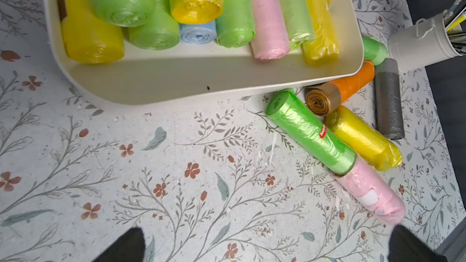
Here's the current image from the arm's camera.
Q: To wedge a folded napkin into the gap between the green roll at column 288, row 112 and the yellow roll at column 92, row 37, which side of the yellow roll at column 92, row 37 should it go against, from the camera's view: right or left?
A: right
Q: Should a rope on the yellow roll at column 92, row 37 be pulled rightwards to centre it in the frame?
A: yes
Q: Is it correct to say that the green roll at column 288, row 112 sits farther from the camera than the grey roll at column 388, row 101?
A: no
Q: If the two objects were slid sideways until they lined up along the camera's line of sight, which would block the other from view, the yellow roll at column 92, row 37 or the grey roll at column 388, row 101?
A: the yellow roll
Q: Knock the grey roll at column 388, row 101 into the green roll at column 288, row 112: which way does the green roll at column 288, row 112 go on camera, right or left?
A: left
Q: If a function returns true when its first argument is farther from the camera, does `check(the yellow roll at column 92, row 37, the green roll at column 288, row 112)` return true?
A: no
